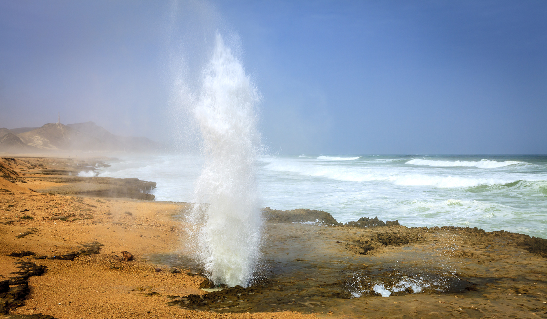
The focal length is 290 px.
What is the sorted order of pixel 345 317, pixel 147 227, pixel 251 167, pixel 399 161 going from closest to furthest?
pixel 345 317 < pixel 251 167 < pixel 147 227 < pixel 399 161

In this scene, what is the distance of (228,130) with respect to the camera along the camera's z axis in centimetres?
613

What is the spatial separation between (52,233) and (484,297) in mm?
8952

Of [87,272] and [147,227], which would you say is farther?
[147,227]

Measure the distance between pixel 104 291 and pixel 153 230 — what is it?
4.01m

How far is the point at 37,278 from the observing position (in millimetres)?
4707

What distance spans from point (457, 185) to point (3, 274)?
917 inches

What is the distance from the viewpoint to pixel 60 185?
16.4 metres

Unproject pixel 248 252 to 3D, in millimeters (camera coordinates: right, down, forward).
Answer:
(-503, 1876, 5957)

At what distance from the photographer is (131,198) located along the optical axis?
46.3 feet

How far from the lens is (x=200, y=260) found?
20.9ft

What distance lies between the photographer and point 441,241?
762 cm

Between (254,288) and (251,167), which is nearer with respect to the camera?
(254,288)

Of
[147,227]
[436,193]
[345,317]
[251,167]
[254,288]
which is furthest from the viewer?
[436,193]

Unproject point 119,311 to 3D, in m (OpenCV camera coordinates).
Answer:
(-2.04, 2.02, 3.90)

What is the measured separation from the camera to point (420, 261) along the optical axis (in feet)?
20.6

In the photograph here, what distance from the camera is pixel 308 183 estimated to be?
22.7 metres

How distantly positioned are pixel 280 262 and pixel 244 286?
1302mm

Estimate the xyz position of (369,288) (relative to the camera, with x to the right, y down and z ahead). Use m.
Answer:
(1.62, 2.17, 4.95)

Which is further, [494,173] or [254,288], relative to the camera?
[494,173]

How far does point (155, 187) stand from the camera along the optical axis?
18.9 m

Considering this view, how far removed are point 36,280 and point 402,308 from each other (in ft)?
18.3

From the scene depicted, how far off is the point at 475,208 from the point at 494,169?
28.5 meters
